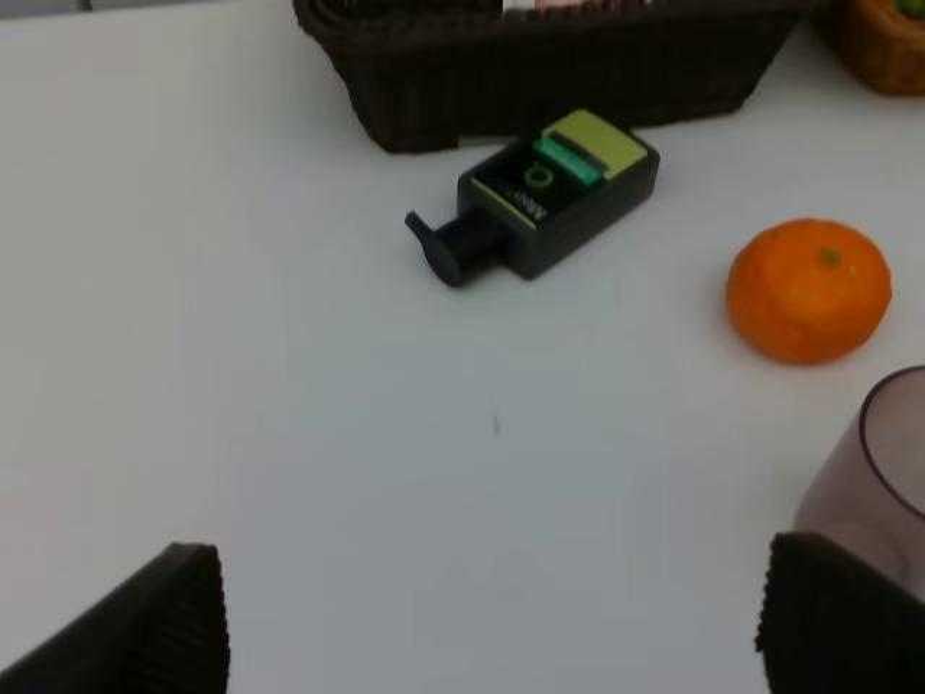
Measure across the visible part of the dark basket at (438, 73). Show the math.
Real size ≈ 24.2 cm
Opposite edges: (341, 75), (760, 75)
Size in pixels = 760 - 341 = 419 px
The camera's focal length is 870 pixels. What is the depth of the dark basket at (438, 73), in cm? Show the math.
Distance = focal length × real size / size in pixels = 870 × 24.2 / 419 = 50.2 cm
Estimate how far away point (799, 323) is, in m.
0.406
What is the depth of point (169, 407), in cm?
42.1
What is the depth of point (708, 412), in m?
0.418
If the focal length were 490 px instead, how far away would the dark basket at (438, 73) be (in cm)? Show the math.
Distance = focal length × real size / size in pixels = 490 × 24.2 / 419 = 28.3 cm
